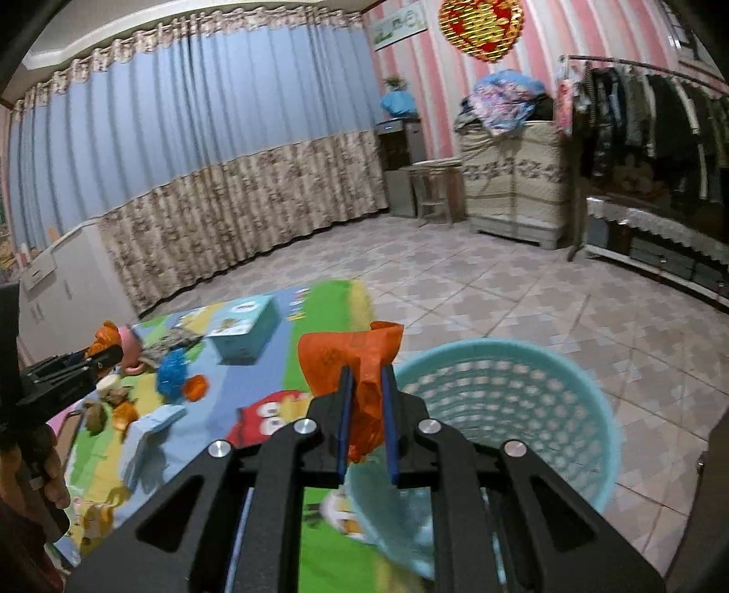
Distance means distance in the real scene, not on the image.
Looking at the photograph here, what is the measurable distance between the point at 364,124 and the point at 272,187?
1218 millimetres

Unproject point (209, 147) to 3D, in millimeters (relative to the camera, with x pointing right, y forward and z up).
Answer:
(-1317, 1856, 1283)

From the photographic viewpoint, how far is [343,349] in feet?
0.405

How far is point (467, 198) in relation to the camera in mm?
1970

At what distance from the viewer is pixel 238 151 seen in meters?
2.035

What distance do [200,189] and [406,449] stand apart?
2.514 meters

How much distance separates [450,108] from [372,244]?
5.020 ft

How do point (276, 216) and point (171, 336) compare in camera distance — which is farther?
point (276, 216)

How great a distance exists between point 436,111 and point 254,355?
9.120 ft

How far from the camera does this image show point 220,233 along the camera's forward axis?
2.176 meters

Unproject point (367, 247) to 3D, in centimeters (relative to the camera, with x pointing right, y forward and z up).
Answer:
(1.3, 217.2, 40.4)

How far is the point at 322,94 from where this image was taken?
2.236 metres

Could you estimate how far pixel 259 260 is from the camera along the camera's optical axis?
2451mm

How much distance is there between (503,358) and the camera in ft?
0.947

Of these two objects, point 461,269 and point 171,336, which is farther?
point 461,269

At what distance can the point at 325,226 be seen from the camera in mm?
2803

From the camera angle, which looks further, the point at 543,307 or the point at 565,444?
the point at 543,307
